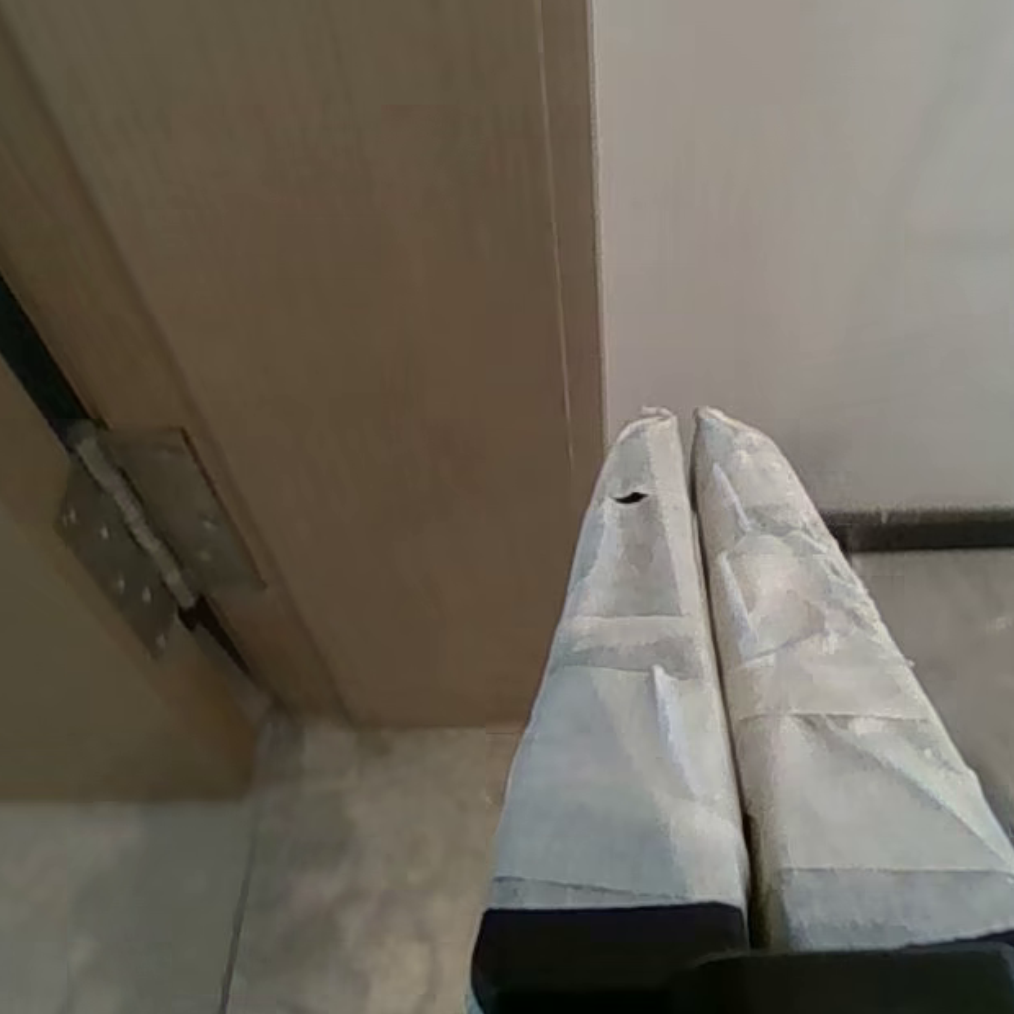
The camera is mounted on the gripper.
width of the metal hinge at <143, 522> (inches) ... 2.9
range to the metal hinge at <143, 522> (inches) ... 23.1
